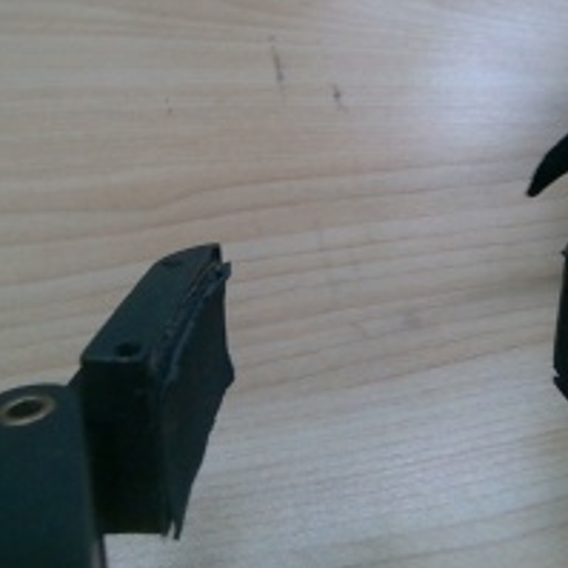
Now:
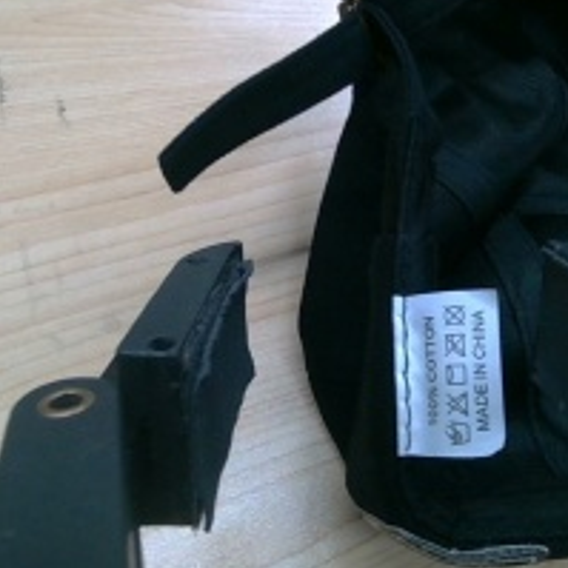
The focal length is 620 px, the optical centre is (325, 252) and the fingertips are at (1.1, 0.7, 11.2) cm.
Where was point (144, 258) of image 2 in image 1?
[435, 257]
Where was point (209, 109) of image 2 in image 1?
out of view
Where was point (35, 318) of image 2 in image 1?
[337, 303]
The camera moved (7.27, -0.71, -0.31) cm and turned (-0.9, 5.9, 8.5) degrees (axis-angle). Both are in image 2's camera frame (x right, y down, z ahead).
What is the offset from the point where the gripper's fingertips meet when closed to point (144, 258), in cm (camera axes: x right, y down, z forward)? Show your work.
In image 1: (435, 257)
Lens distortion: small
Corrected for the turn = (435, 257) rotated by (0.9, -5.9, -8.5) degrees = (369, 236)
Disparity in x = 369 − 144 = 225 px
Pixels from centre = 369 − 325 = 44 px
Depth = (focal length × move right − pixels from centre × move ahead) ÷ disparity = (620 × 7.27 − 44 × (-0.31)) ÷ 225 = (4507.4 − (-13.64)) ÷ 225 = 4521.04 ÷ 225 = 20.1 cm
Right of the camera = (x − centre x) × depth ÷ focal length = (144 − 325) × 20.1 ÷ 620 = -5.9 cm
Down from the camera = (y − centre y) × depth ÷ focal length = (258 − 252) × 20.1 ÷ 620 = 0.2 cm
Offset = (right, down, depth) − fingertips = (-5.9, 0.2, 20.1) − (1.1, 0.7, 11.2) = (-7.0, -0.5, 8.9) cm
If I closed now, would that point be between the fingertips? no
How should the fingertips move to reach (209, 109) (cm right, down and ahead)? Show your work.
In image 1: out of view, so can't triangulate
Depth by eye ≈ 15.6 cm
Right of the camera = (x − centre x) × depth ÷ focal length = (209 − 325) × 15.6 ÷ 620 = -2.9 cm
Down from the camera = (y − centre y) × depth ÷ focal length = (109 − 252) × 15.6 ÷ 620 = -3.6 cm
Offset = (right, down, depth) − fingertips = (-2.9, -3.6, 15.6) − (1.1, 0.7, 11.2) = (-4.0, -4.3, 4.4) cm
If I closed now, would that point be between the fingertips? no
